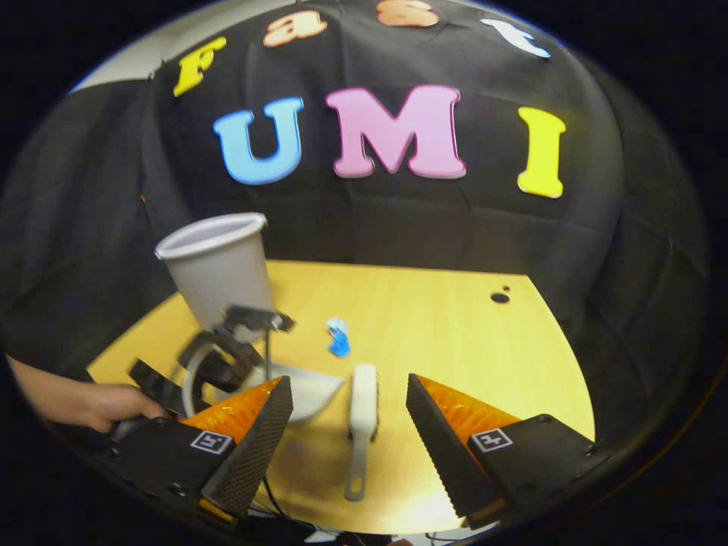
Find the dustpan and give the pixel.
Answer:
[313, 390]

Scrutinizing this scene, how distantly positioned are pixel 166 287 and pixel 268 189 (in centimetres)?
67.2

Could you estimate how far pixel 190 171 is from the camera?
0.639 meters

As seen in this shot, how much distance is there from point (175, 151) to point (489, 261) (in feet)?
3.917

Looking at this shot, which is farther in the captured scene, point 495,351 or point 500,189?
point 500,189

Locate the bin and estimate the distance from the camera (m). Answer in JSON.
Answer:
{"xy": [218, 265], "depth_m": 0.346}

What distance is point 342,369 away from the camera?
0.395 metres

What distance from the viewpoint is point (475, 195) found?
1.935 ft

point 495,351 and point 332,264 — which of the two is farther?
point 332,264

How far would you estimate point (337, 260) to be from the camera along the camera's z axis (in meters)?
0.781

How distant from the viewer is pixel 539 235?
60.4 cm

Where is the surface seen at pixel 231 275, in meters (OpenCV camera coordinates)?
(-0.224, 0.004, 0.369)

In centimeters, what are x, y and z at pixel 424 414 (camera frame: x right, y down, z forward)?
(3.4, 8.4, 10.5)

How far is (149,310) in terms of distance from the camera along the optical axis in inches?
28.27

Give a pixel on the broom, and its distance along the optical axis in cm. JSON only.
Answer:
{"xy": [361, 409], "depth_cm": 26.3}

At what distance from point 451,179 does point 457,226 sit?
0.505ft

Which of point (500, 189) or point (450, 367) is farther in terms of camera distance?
point (500, 189)

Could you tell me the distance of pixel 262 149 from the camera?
58.1 centimetres

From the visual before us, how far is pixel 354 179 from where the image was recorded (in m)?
0.610

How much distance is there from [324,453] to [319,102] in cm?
82.7
